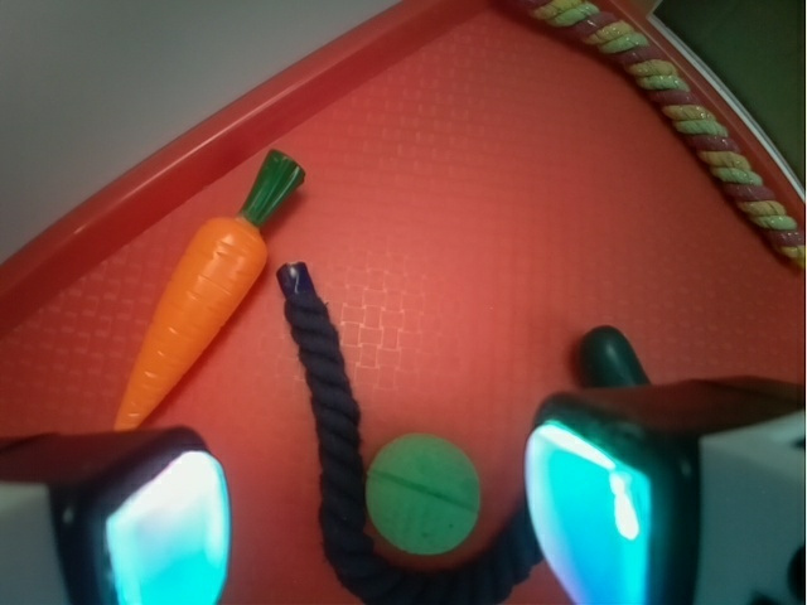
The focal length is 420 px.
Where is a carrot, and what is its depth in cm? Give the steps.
Pixel: (222, 261)
Endpoints: (114, 423), (291, 159)
Size in the image = √((291 - 114)² + (423 - 159)²) = 318 px
Actual size ≈ 12.4 cm
Depth = focal length · actual size / size in the image = 420 · 12.4 / 318 = 16.4 cm
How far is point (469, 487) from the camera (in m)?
0.14
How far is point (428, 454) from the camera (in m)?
0.14
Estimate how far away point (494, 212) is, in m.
0.20
